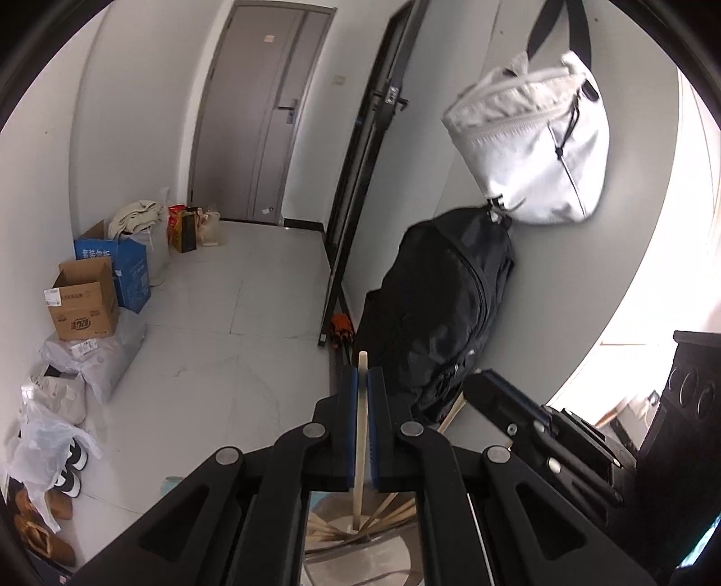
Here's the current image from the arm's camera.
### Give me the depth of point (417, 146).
That's 80.4 centimeters.

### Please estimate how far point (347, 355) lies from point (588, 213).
Somewhere around 96.4 centimeters.

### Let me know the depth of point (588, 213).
The camera is 26.8 centimeters from point (588, 213).

